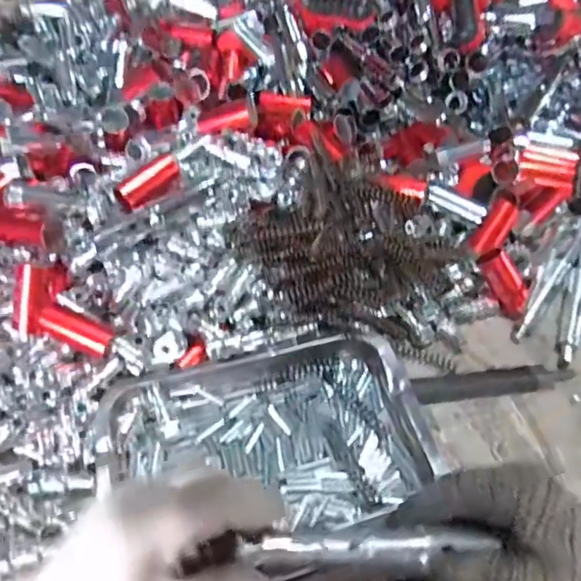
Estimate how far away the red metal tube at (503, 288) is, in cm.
52.9
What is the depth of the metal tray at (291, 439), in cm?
44.1
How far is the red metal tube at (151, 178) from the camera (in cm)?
51.7
